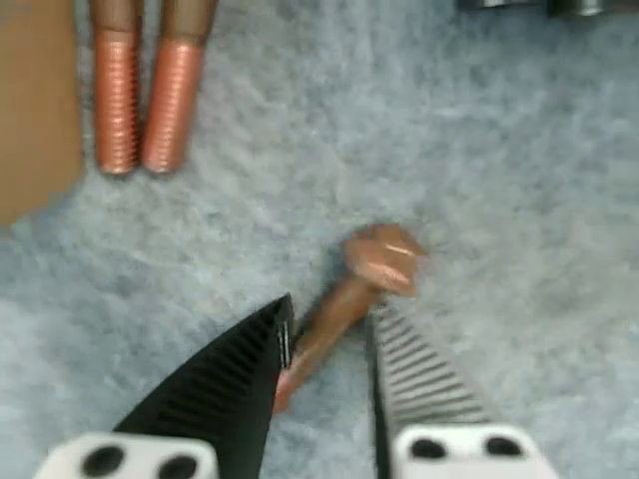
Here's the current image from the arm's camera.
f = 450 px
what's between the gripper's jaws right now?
a copper-coloured bolt is between the jaws, though it's not clear if they're gripping it.
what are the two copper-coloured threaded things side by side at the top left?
the threaded ends of bolts
If I'm looking through this camera, how far away is the surface at (623, 112)? Round it. Tell me briefly.
Roughly 10 cm from the viewpoint.
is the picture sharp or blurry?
it's fairly blurry, with soft edges on most things.
